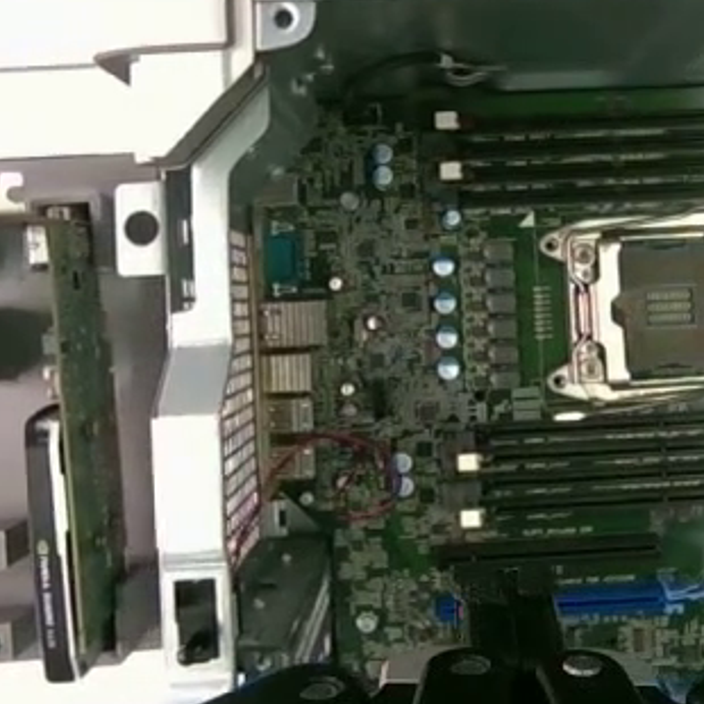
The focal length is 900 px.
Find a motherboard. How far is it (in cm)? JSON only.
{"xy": [587, 334], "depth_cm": 36.1}
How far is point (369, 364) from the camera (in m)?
0.364
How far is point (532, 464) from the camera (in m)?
0.362
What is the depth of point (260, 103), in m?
0.233
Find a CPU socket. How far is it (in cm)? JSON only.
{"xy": [668, 291], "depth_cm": 36.5}
